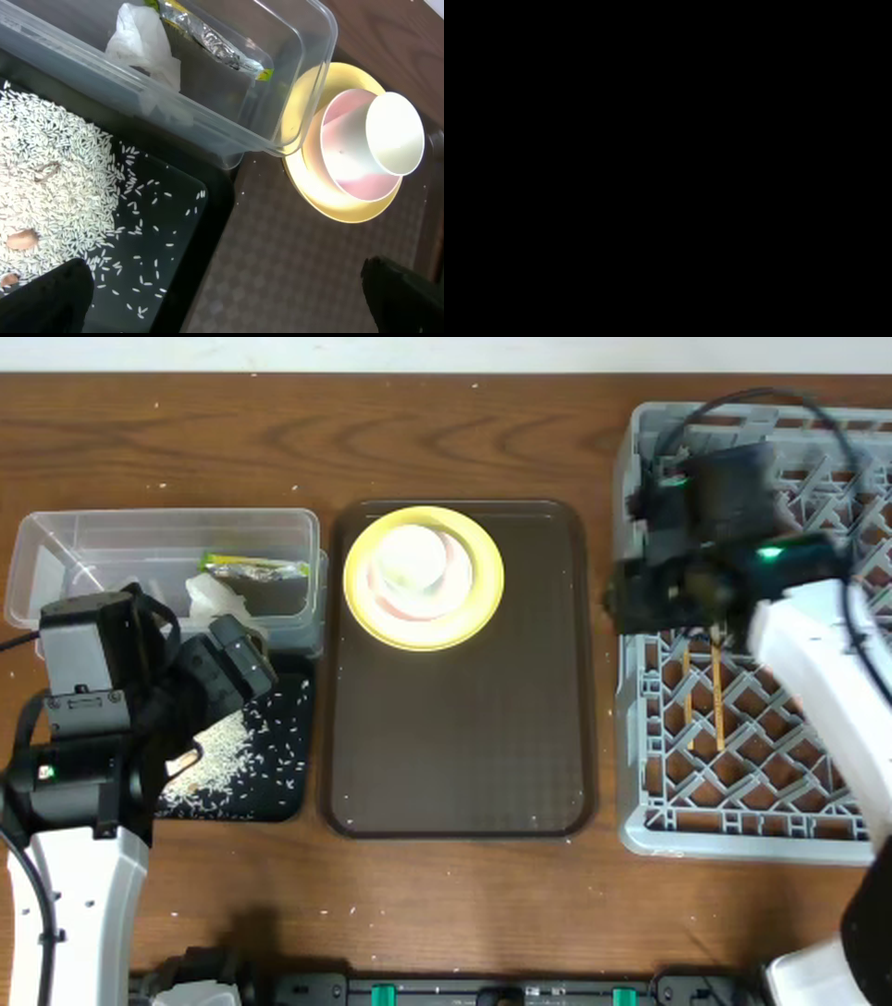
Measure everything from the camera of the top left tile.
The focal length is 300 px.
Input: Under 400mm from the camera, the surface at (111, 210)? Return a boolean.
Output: true
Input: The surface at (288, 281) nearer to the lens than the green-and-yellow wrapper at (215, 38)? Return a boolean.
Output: false
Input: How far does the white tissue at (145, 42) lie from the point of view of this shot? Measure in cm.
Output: 25.4cm
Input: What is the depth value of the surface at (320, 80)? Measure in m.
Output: 0.229m
